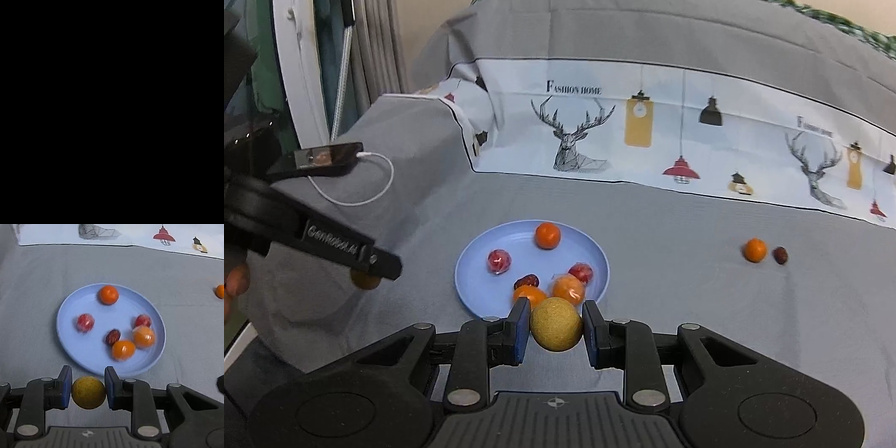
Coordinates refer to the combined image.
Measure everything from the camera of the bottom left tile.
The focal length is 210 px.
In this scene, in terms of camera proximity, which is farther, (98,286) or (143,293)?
(143,293)

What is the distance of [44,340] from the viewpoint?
1.104 ft

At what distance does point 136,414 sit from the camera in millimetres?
74

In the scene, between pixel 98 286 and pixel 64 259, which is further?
pixel 64 259

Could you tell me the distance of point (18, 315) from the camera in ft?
1.15

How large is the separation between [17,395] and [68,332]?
0.853 ft

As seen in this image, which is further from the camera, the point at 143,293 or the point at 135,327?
the point at 143,293

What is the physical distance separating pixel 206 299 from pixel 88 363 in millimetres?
347

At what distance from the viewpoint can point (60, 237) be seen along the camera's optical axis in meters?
0.50

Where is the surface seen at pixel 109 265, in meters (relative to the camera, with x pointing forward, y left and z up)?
(0.475, 0.004, 0.170)

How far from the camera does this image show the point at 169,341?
0.39m

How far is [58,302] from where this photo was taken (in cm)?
38.6

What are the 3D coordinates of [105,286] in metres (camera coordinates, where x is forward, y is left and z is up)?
(0.393, 0.012, 0.096)

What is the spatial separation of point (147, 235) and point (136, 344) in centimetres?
39.3

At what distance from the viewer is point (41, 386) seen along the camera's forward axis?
0.309 ft

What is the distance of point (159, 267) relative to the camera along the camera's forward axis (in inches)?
19.91

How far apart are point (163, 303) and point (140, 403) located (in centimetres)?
38.4

